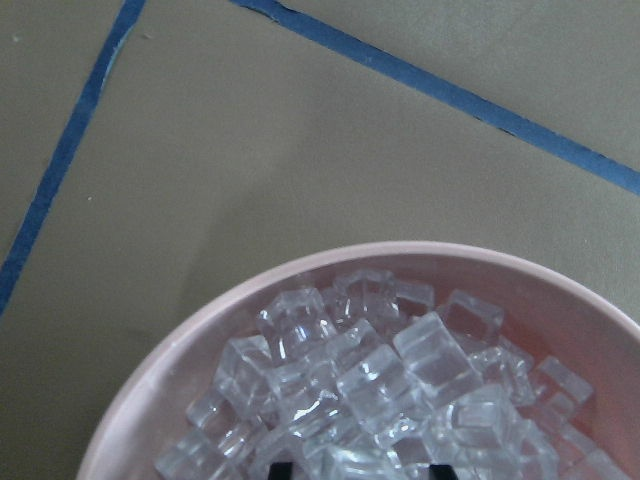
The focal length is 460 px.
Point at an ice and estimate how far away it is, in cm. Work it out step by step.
Location: (432, 355)
Edge pixels: (414, 323), (458, 396)
Size in pixels = √((458 - 414)² + (396 - 323)²) = 85 px
Actual size ≈ 2.9 cm
Depth = focal length · actual size / size in pixels = 460 · 2.9 / 85 = 15.7 cm
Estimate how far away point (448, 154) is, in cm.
22.7
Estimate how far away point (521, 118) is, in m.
0.227
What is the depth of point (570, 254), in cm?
22.9
